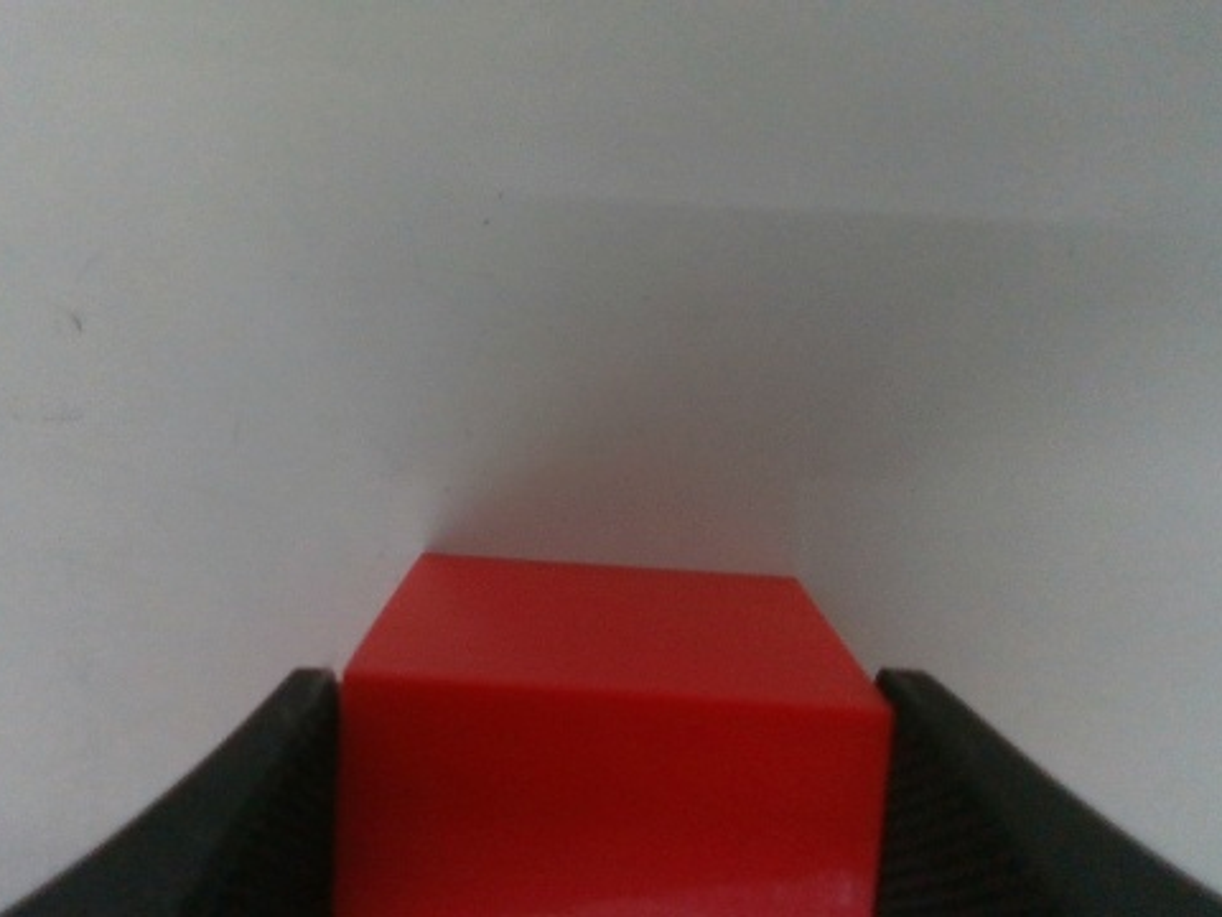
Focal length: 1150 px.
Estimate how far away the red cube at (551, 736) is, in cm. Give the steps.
True span: about 5.1 cm
Endpoints: (342, 736), (889, 736)
Span in the image = 889 - 342 = 547 px
Depth = focal length * true span / span in the image = 1150 * 5.1 / 547 = 10.7 cm
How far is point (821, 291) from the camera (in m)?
0.14
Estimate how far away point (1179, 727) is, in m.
0.15
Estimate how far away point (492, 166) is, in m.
0.14
